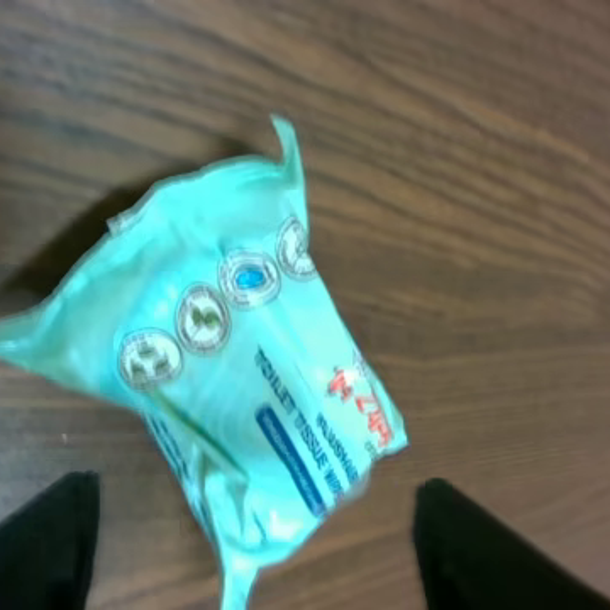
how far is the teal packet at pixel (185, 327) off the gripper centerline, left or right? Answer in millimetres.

For the teal packet at pixel (185, 327): 15 millimetres to the left.

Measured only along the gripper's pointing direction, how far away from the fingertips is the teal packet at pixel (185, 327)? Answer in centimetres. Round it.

Close to 3 centimetres.

